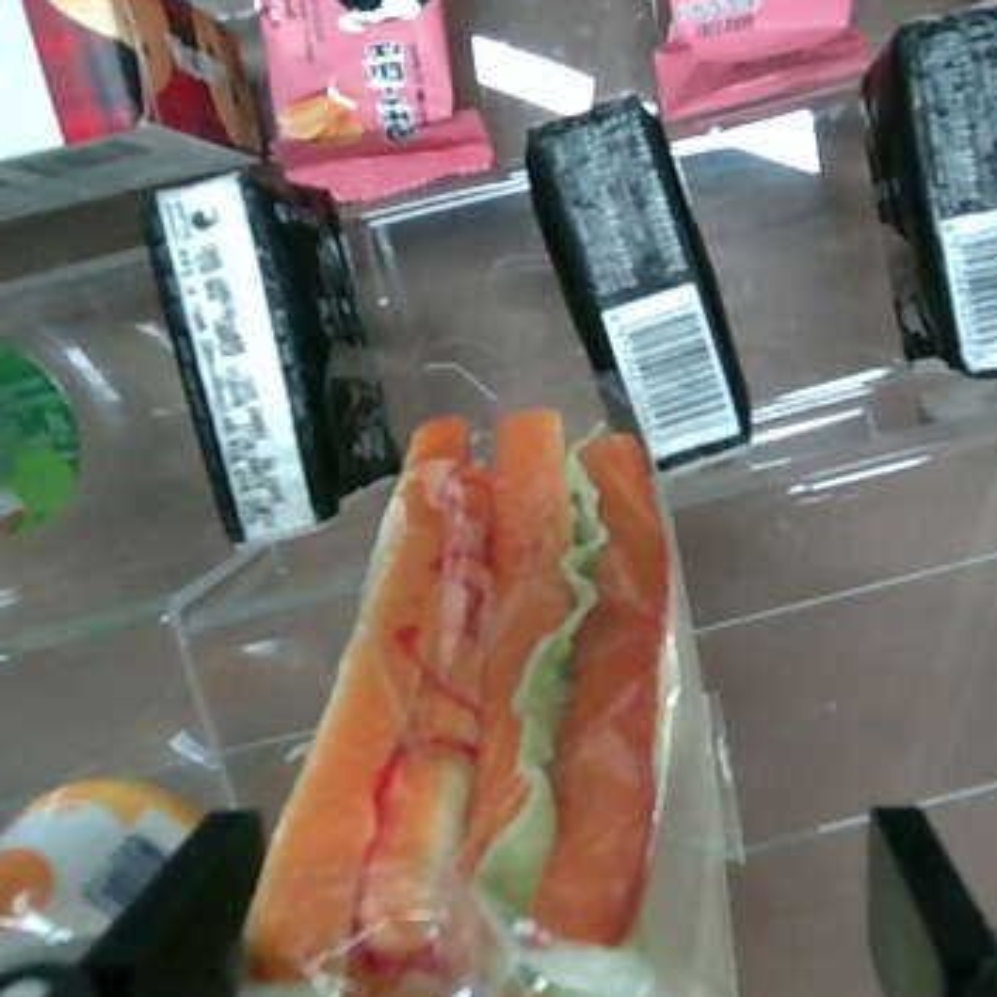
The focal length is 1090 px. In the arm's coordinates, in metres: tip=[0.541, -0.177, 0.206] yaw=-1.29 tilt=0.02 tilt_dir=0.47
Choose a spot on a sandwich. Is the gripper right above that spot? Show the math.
Sandwich: pixel (495, 707)
Going straight down, the gripper lands at: (576, 824)
Gap right in the picture ≈ -0.010 m
Gap up in the picture ≈ 0.020 m
Picture right, in the arm's axes = (cos(yaw), sin(yaw)) = (cos(-1.29), sin(-1.29)) = (0.277, -0.961)
Picture up, in the arm's axes = (-sin(yaw), cos(yaw)) = (0.961, 0.277)
Move = gap right * picture right + gap up * picture up = -0.010 * (0.277, -0.961) + 0.020 * (0.961, 0.277) = (0.016, 0.015) m
New position = tip + move = (0.541, -0.177) + (0.016, 0.015) = (0.557, -0.162) m
Distance to move = sqrt(0.016^2 + 0.015^2) = 0.022 m
Lined up (within 0.02 m)? 0.022 >= 0.02, so no
